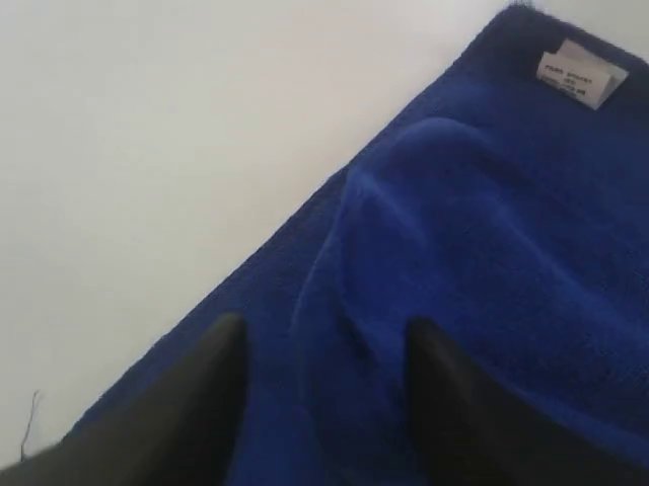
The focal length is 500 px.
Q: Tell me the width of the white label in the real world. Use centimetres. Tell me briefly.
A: Something like 1.7cm.
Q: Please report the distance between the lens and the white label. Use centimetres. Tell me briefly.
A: Somewhere near 18.8cm.
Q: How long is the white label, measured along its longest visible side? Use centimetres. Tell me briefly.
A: Around 2.9cm long.
